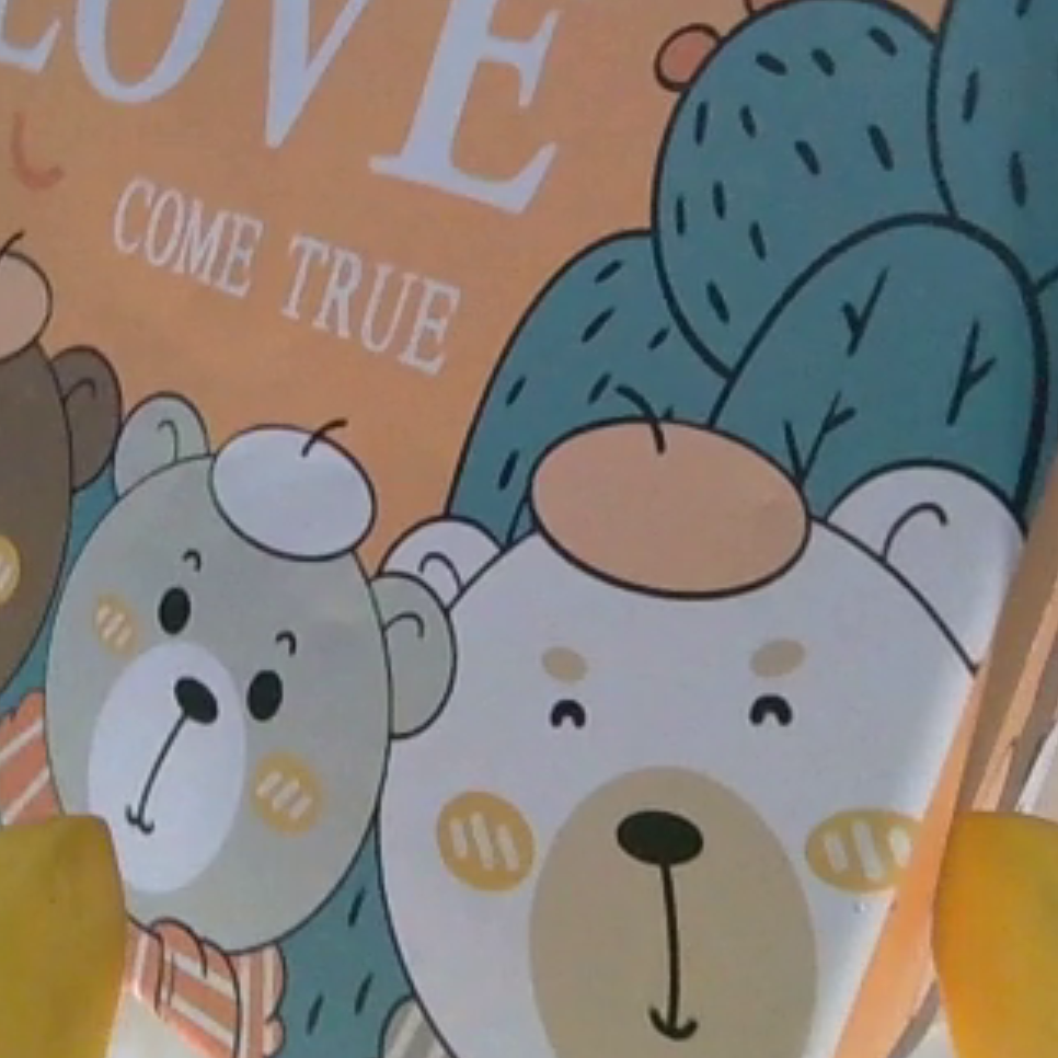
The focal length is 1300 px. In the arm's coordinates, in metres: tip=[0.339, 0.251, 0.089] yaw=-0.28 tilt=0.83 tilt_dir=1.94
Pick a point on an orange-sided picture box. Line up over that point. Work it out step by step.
Orange-sided picture box: pixel (448, 188)
Going straight down, the gripper lands at: (547, 874)
Gap right in the image ≈ -0.008 m
Gap up in the image ≈ 0.054 m
Image right, in the arm's axes = (cos(yaw), sin(yaw)) = (cos(-0.28), sin(-0.28)) = (0.961, -0.276)
Image up, in the arm's axes = (-sin(yaw), cos(yaw)) = (0.276, 0.961)
Move = gap right × image right + gap up × image up = -0.008 × (0.961, -0.276) + 0.054 × (0.276, 0.961) = (0.007, 0.054) m
Target = tip + move = (0.339, 0.251) + (0.007, 0.054) = (0.346, 0.305) m
Length of the move = √(0.007² + 0.054²) = 0.054 m
Lined up before the move (within 0.02 m)? 0.054 ≥ 0.02, so no
